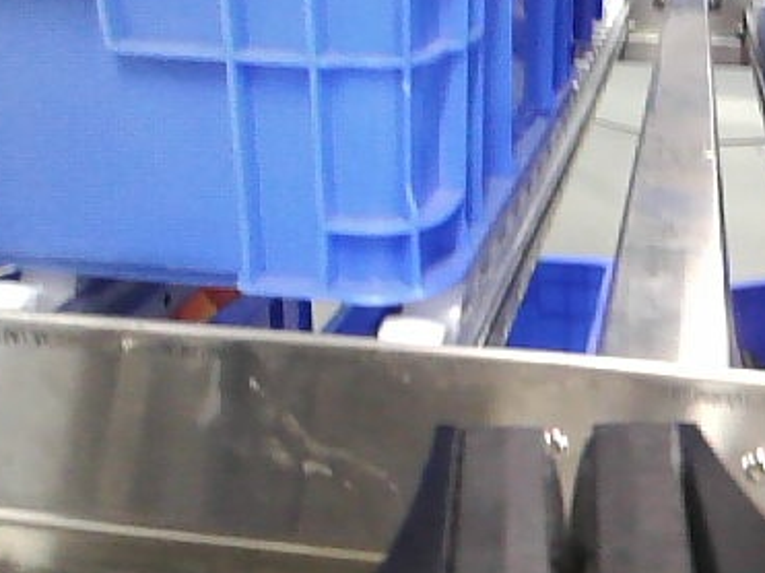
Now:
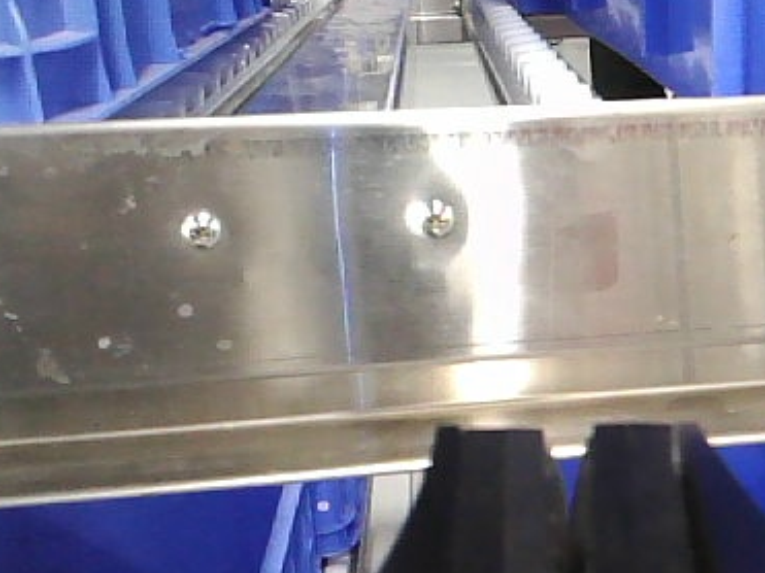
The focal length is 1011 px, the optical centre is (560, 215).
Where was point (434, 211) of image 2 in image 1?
[757, 459]
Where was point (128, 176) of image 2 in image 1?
[498, 395]
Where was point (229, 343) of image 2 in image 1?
hidden
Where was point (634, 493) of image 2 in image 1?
on the gripper
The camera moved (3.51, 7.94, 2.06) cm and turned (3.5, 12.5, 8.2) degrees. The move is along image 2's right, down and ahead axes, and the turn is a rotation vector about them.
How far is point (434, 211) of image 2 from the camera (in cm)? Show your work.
Match in image 1: (757, 459)
Lens distortion: small
Corrected for the turn = (757, 459) rotated by (-3.5, -12.5, -8.2) degrees = (573, 504)
Shift in y = 504 - 211 = 293 px
Pixels from centre = 504 - 215 = 289 px
Depth = (focal length * move down - pixels from centre * move ahead) / shift = (1011 * 7.94 - 289 * 2.06) / 293 = (8027.34 - 595.34) / 293 = 7432 / 293 = 25.4 cm
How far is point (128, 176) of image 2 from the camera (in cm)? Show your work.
Match in image 1: (498, 395)
Lens distortion: small
Corrected for the turn = (498, 395) rotated by (-3.5, -12.5, -8.2) degrees = (301, 491)
Shift in y = 491 - 176 = 315 px
Pixels from centre = 491 - 215 = 276 px
Depth = (focal length * move down - pixels from centre * move ahead) / shift = (1011 * 7.94 - 276 * 2.06) / 315 = (8027.34 - 568.56) / 315 = 7458.78 / 315 = 23.7 cm
